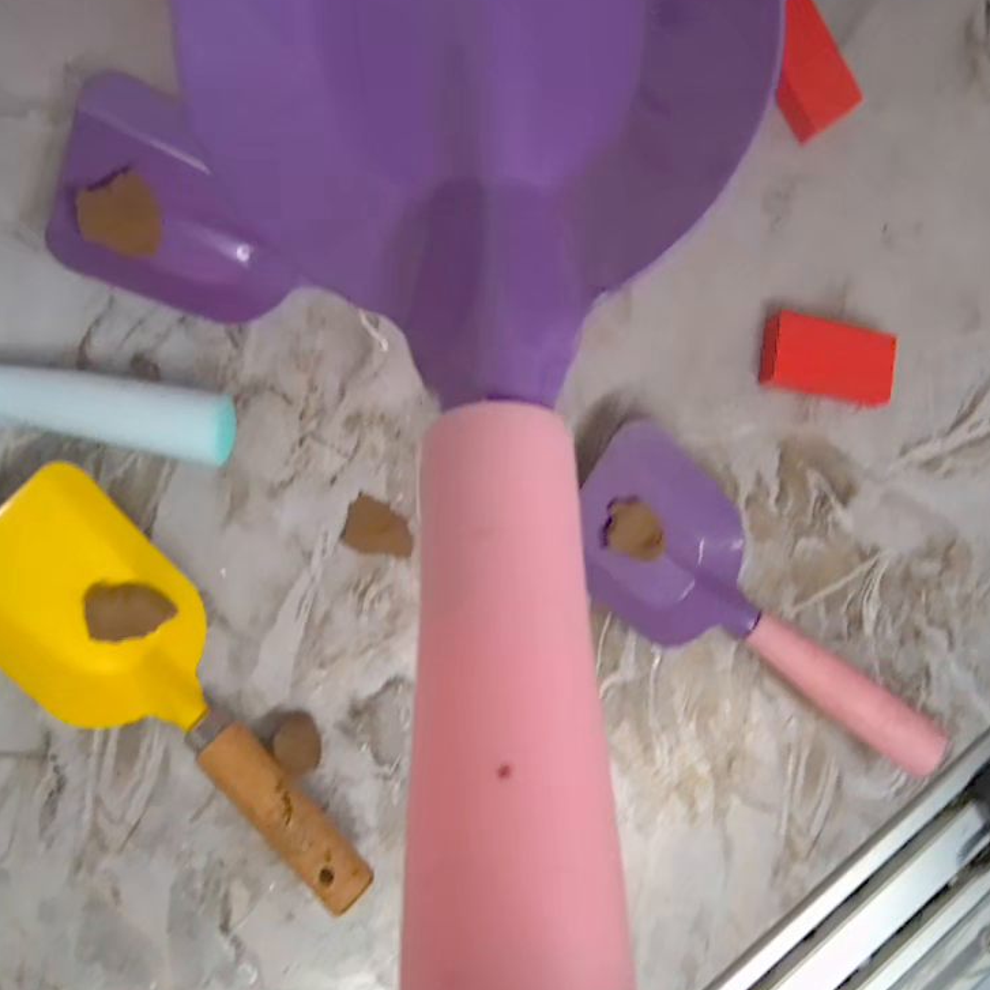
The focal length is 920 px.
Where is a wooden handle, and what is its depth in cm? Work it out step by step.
Pixel: (311, 843)
Edge pixels: (214, 738), (359, 896)
Span in pixels = sqrt((359 - 214)^2 + (896 - 738)^2) = 214 px
Physical span: about 7.9 cm
Distance = focal length * physical span / span in pixels = 920 * 7.9 / 214 = 34.0 cm
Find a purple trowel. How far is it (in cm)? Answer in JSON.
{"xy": [673, 594], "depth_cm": 40.4}
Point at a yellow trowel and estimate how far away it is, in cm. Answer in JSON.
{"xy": [38, 587], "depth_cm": 33.7}
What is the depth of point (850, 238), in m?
0.43
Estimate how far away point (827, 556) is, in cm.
42.9
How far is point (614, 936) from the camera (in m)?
0.08
